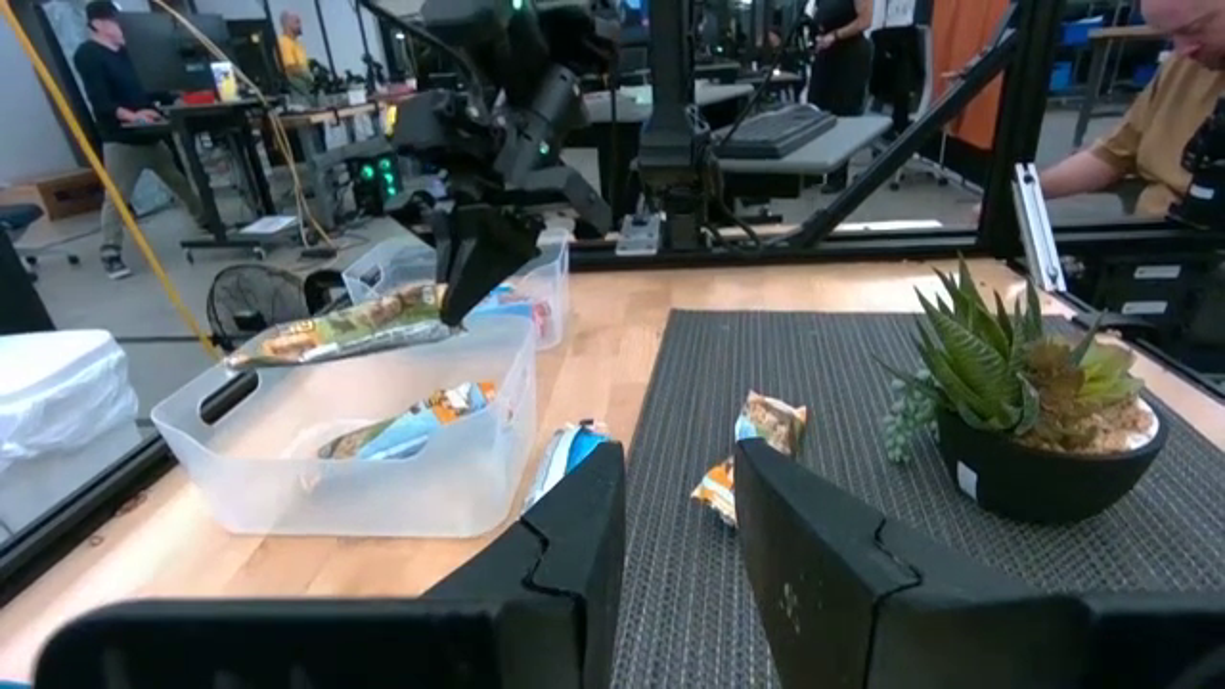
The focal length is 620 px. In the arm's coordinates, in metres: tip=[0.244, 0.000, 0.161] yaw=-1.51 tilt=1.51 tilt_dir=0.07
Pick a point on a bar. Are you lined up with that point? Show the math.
Bar: at (337, 335)
Where the gripper would land if lowered straight down: below the picture
Offset right in the picture ≈ -0.178 m
Offset up in the picture ≈ 0.239 m
Picture right, in the arm's axes = (cos(yaw), sin(yaw)) = (cos(-1.51), sin(-1.51)) = (0.061, -0.998)
Picture up, in the arm's axes = (-sin(yaw), cos(yaw)) = (0.998, 0.061)
Move = offset right · picture right + offset up · picture up = -0.178 · (0.061, -0.998) + 0.239 · (0.998, 0.061) = (0.228, 0.192) m
Goal = tip + move = (0.244, 0.000) + (0.228, 0.192) = (0.472, 0.192) m
Length of the move = √(0.228² + 0.192²) = 0.298 m
Lined up (within 0.02 m)? 0.298 ≥ 0.02, so no
